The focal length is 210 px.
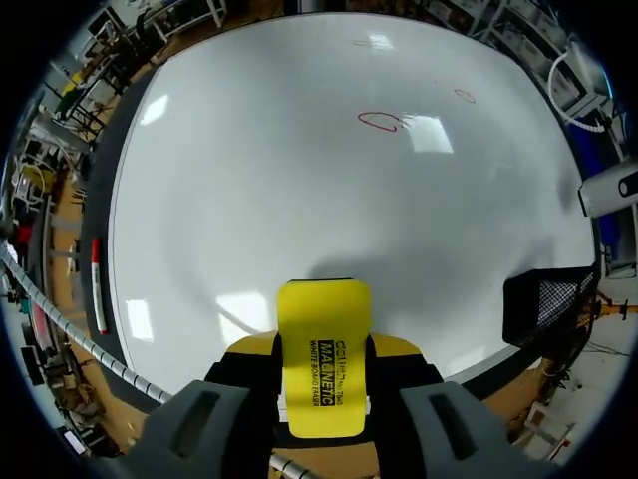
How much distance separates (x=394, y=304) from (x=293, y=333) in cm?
9.3

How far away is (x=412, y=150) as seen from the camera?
16.9 centimetres

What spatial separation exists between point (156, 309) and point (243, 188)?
0.155 m

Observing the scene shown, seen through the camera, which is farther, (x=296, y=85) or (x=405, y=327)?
(x=296, y=85)

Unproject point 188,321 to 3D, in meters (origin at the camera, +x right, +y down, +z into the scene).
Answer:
(-0.125, 0.072, 0.156)

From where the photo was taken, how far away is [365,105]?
0.175m

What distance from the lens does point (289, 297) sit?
0.097 meters

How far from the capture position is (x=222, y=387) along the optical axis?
0.165 ft

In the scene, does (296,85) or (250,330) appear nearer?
(250,330)

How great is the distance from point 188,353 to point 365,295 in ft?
0.588

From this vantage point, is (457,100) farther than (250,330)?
Yes

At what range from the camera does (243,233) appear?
0.163m

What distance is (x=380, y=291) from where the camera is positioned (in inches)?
6.16

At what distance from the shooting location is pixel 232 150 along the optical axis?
172 mm

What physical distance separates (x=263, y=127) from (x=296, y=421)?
23.2 centimetres

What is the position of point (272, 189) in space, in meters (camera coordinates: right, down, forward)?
(-0.043, -0.046, 0.167)

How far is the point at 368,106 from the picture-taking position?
17.5 centimetres

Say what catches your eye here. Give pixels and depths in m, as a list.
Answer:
- eraser (323, 358): 0.091 m
